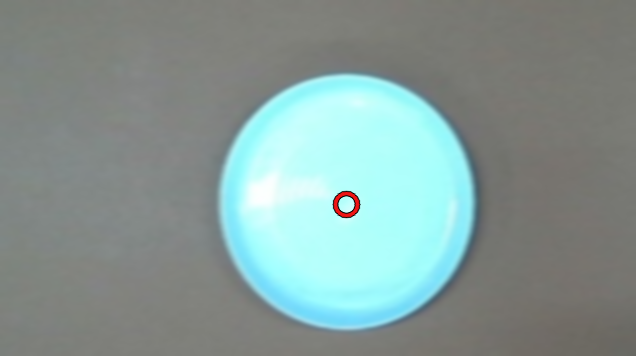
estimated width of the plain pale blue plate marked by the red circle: 19 cm
